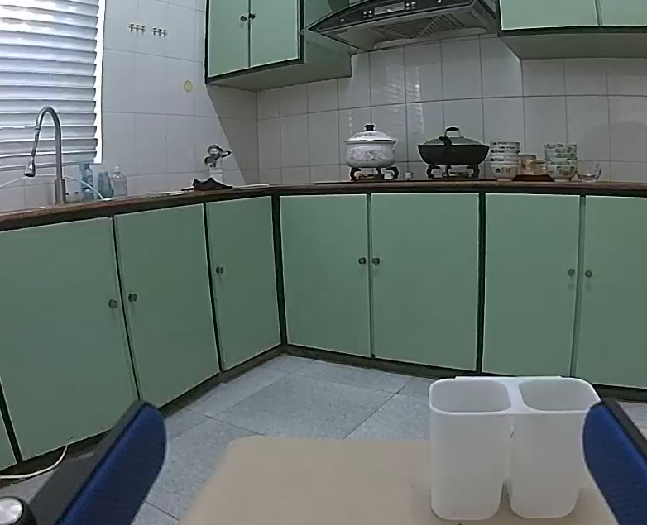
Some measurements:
| estimated depth of the surface at x=172, y=366 | 5.9 feet. |
| nearest pick (the surface at x=373, y=424, the surface at x=198, y=193) | The surface at x=373, y=424. |
| camera depth of the surface at x=65, y=379 | 4.7 feet. |
| the surface at x=574, y=121 range from camera | 6.6 feet. |
| the surface at x=365, y=86 depth | 8.4 feet. |
